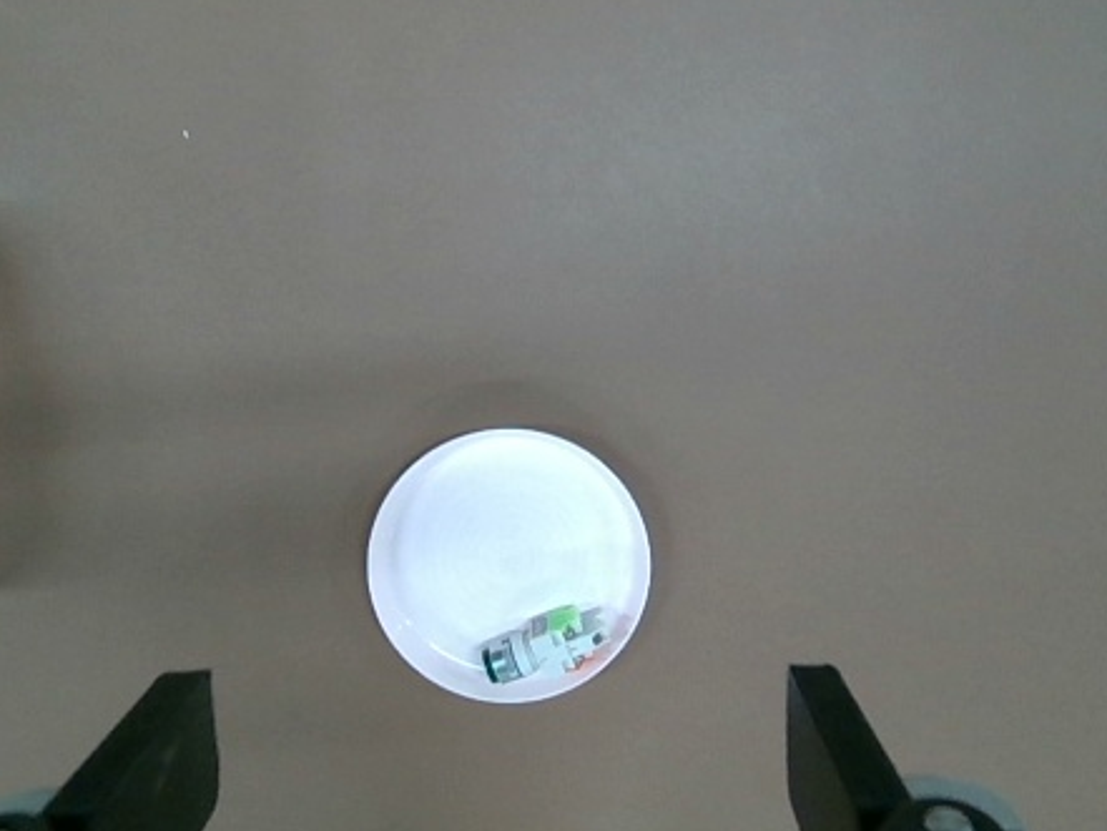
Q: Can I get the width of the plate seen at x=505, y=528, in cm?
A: 18.5
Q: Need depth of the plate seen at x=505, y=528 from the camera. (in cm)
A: 64.3
